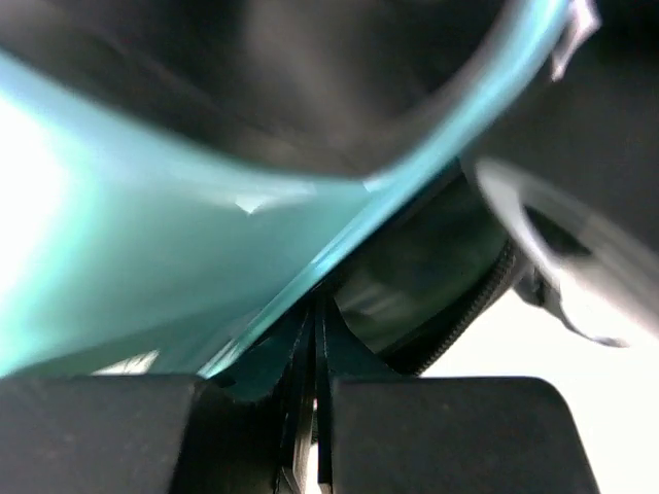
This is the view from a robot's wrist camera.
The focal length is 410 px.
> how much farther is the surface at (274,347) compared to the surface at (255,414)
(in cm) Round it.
4 centimetres
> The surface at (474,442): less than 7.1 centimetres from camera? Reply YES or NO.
YES
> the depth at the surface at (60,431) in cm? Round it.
3 centimetres
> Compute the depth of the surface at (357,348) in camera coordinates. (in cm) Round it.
9 centimetres
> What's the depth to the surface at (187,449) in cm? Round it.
4 centimetres
